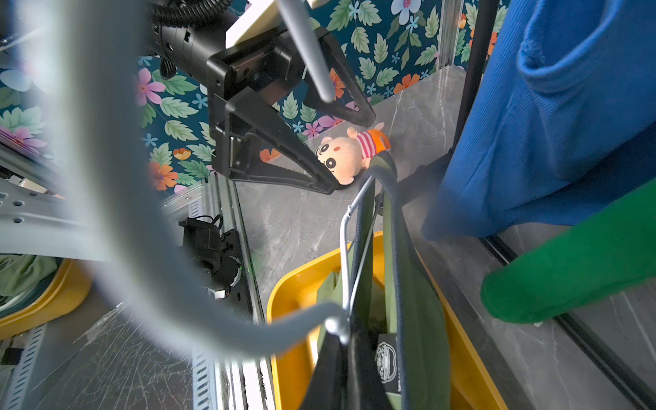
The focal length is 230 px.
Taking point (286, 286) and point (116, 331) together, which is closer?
point (286, 286)

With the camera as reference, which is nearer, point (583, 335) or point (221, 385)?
point (583, 335)

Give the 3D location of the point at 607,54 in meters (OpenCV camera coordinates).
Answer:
(0.139, -0.070, 0.118)

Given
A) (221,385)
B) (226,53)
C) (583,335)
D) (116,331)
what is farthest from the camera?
(116,331)

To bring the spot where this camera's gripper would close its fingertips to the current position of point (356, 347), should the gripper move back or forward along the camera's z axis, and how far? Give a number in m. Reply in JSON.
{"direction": "back", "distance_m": 0.025}

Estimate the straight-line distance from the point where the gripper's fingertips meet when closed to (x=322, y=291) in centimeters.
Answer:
29.4

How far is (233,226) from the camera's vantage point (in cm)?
55.3

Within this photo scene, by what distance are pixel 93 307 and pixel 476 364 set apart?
2.466ft

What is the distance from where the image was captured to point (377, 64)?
653mm

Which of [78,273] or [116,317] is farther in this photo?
[78,273]

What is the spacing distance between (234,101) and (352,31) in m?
0.555

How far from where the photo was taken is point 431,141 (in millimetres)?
541

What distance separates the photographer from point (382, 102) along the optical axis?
0.659 m

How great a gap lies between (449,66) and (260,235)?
0.688 meters

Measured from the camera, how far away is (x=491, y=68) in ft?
0.573

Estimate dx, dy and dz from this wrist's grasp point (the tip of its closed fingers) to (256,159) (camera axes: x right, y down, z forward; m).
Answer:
(-0.061, -0.078, 0.072)

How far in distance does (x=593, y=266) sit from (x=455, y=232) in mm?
200

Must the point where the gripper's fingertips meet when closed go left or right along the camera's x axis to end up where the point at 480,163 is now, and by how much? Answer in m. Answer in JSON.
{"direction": "right", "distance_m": 0.149}

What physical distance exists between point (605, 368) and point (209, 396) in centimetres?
55.4

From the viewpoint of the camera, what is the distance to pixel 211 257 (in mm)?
377

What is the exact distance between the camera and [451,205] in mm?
308

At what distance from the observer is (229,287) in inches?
17.71

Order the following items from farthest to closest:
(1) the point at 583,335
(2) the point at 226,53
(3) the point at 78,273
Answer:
(3) the point at 78,273 → (1) the point at 583,335 → (2) the point at 226,53

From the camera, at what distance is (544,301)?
0.728ft

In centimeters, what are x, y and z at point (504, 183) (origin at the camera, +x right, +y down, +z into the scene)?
(19.6, -1.8, 27.3)

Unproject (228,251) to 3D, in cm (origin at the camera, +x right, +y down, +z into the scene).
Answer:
(-24.4, 10.6, 50.7)

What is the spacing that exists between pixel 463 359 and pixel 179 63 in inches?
15.78
